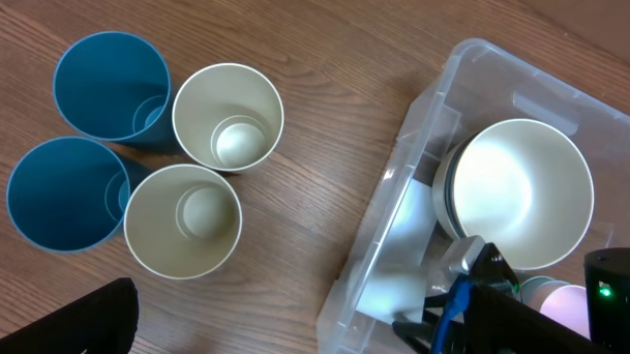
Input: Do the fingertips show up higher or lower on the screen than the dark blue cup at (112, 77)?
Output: lower
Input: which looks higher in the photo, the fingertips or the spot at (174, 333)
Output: the fingertips
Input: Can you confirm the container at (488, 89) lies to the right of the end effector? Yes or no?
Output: yes
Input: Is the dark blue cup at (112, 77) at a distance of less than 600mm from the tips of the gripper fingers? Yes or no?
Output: yes
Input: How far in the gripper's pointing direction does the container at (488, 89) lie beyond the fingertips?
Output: about 13.1in
